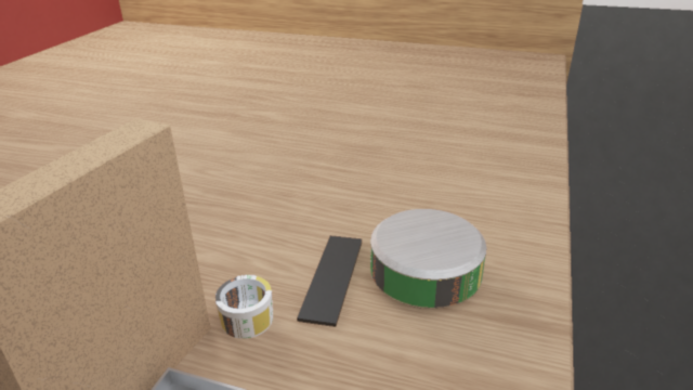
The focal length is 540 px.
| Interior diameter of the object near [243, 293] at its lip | 31 mm |
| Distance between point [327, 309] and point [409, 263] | 66 mm |
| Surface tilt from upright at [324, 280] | 90 degrees |
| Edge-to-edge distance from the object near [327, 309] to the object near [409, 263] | 13 mm |
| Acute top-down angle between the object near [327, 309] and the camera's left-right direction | 78 degrees |
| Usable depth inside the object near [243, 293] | 20 mm |
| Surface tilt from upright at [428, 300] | 0 degrees |
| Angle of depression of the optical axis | 31 degrees |
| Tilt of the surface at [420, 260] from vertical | 90 degrees |
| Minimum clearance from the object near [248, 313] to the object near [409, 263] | 78 mm |
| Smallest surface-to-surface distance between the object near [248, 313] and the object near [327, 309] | 17 mm |
